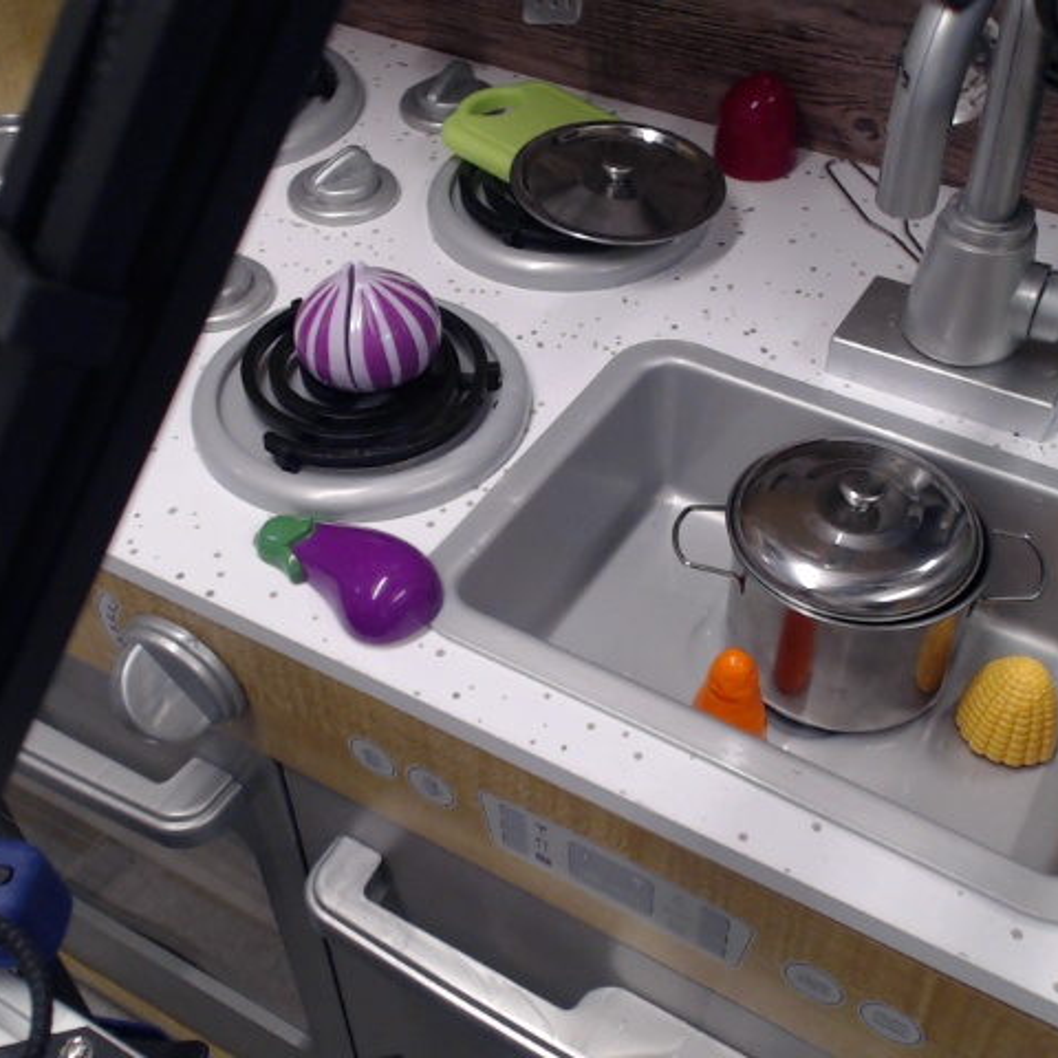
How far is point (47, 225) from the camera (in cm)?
14.9
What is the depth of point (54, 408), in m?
0.15
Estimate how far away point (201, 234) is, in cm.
15.4
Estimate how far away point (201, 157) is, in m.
0.15
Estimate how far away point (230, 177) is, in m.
0.15
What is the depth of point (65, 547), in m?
0.17
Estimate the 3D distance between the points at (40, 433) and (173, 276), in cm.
2.4
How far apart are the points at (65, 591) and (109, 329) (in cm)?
3.6
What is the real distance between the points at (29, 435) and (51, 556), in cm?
1.8
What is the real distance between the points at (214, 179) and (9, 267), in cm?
2.6
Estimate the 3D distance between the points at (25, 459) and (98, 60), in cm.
4.5
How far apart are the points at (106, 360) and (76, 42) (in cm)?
3.5
